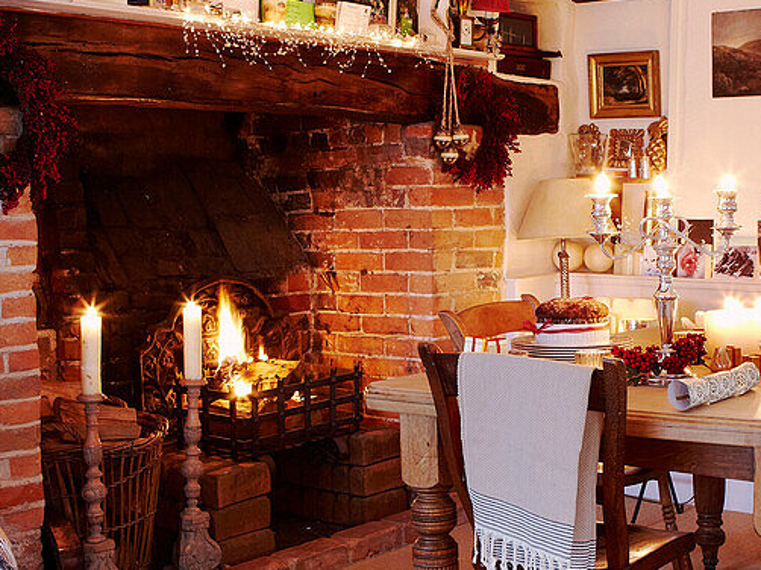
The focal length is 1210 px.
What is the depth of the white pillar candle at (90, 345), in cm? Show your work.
Edge pixels: (91, 305), (90, 395)
Physical span ≈ 26.6 cm
Span in pixels = √((91 − 90)² + (395 − 305)²) = 90 px
Distance from the camera = focal length × physical span / span in pixels = 1210 × 26.6 / 90 = 357.6 cm
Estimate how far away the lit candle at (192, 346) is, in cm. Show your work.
Edge pixels: (192, 300), (192, 382)
Physical span ≈ 26.0 cm
Span in pixels = 382 − 300 = 82 px
Distance from the camera = focal length × physical span / span in pixels = 1210 × 26.0 / 82 = 383.7 cm
